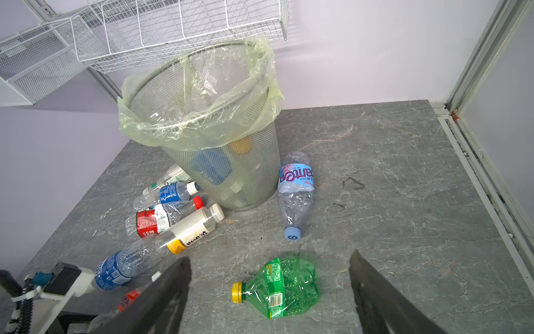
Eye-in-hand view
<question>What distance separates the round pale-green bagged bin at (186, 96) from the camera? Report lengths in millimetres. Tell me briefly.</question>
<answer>The distance from the camera to the round pale-green bagged bin at (186, 96) is 443 mm.</answer>
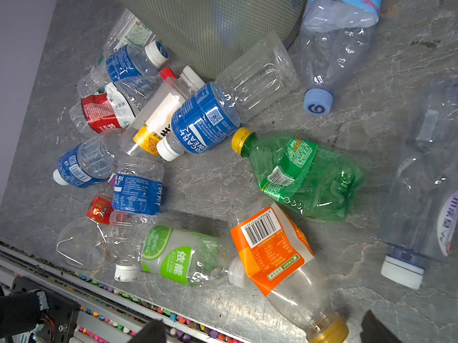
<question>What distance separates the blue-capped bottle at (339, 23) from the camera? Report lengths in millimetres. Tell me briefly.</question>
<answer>The distance from the camera to the blue-capped bottle at (339, 23) is 264 mm.</answer>
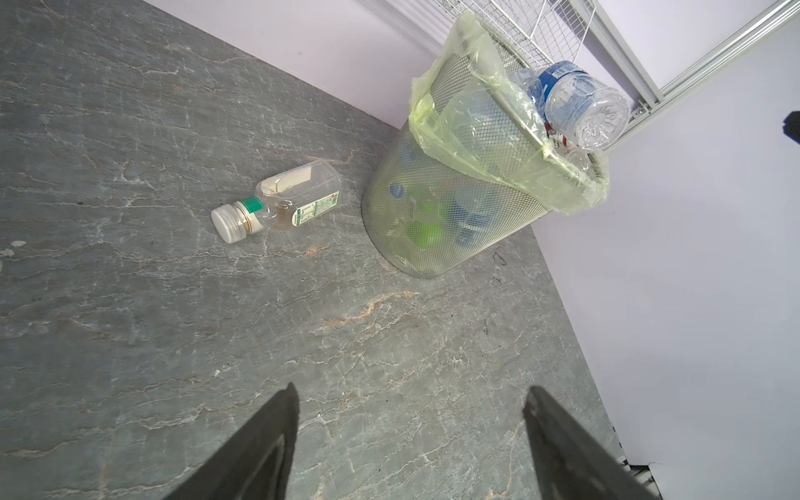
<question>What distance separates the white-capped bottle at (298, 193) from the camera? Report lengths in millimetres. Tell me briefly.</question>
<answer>The distance from the camera to the white-capped bottle at (298, 193) is 362 mm.</answer>
